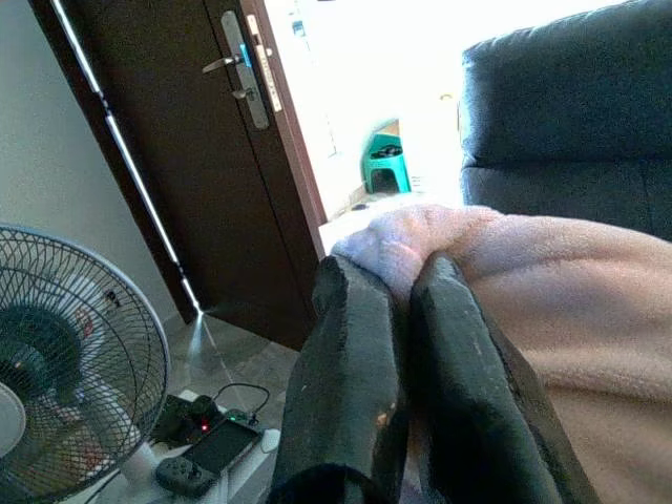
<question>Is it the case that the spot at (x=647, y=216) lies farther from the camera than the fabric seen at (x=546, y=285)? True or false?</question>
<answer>true</answer>
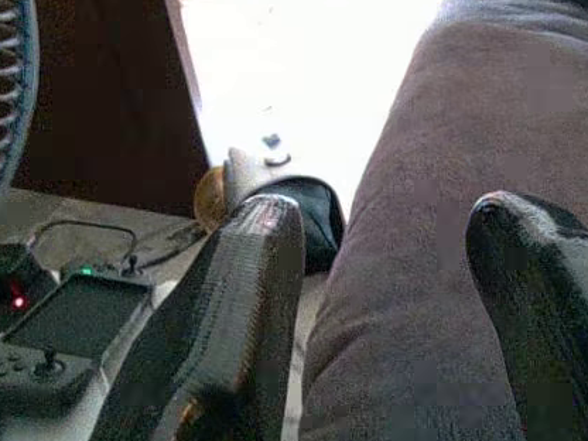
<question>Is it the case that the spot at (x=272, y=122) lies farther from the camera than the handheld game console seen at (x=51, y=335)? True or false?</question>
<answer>true</answer>
